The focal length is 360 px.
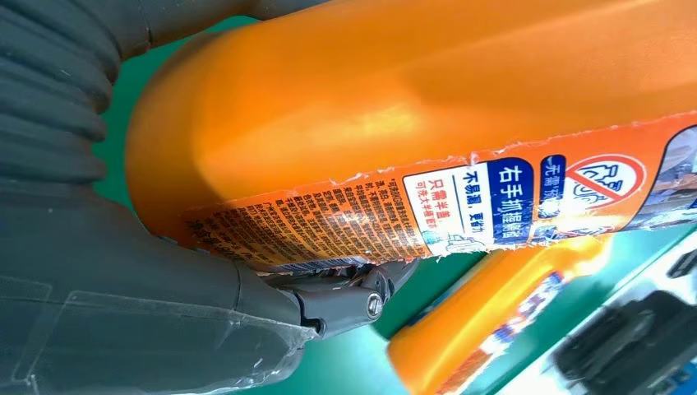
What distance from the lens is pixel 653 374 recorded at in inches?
26.97

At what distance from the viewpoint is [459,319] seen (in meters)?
0.345

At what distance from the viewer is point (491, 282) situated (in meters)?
0.347

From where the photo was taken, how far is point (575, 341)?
2.197 ft

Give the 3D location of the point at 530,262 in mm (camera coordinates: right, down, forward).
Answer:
(176, 58, 339)

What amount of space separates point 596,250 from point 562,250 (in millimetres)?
33

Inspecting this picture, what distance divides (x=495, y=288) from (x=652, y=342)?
59.7cm

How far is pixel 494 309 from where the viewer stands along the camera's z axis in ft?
1.107

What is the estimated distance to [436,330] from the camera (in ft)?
1.152

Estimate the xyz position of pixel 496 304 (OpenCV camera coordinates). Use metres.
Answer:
(0.142, 0.098, 0.338)

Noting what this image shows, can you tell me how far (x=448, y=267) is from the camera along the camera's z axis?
0.372 metres

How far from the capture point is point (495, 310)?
1.106ft

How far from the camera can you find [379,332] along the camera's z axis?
1.251 feet

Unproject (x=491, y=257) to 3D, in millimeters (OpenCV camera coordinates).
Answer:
(148, 57, 363)
